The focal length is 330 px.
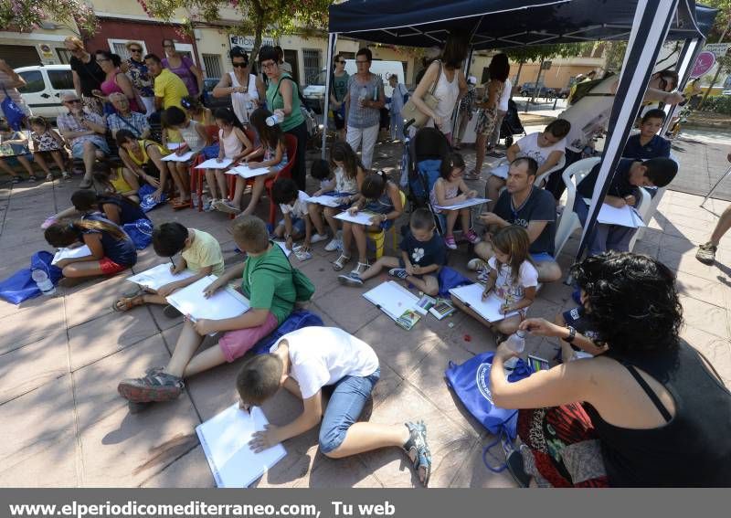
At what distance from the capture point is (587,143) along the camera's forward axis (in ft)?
13.3

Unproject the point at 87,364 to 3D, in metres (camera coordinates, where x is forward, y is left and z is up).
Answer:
(2.23, 1.90, -0.72)

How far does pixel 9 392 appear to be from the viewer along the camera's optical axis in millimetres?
2027

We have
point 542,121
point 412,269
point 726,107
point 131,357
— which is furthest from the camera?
point 726,107

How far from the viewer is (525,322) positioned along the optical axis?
157 cm

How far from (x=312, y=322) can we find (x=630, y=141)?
152 inches

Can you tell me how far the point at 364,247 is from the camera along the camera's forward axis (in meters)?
3.14

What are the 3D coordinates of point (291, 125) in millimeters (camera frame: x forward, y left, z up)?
(4230, 955, 1731)

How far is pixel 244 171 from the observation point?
3.99m

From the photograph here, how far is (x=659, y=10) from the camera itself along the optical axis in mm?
2109

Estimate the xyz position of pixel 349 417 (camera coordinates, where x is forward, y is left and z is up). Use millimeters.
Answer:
(1674, 82, -816)

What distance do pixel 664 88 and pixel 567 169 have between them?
6.81 ft

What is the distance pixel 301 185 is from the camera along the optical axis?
4.51 metres

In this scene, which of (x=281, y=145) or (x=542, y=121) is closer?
(x=281, y=145)

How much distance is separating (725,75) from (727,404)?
86.6 feet

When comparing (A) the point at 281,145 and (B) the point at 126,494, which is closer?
(B) the point at 126,494

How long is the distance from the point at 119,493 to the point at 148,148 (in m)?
4.49

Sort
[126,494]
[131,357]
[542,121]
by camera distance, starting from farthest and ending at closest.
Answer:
[542,121], [131,357], [126,494]

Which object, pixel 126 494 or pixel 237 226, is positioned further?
pixel 237 226

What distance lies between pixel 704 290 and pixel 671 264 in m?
0.45

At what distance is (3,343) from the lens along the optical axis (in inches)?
93.7

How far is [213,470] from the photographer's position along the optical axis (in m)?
1.61

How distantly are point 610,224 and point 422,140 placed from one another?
201cm
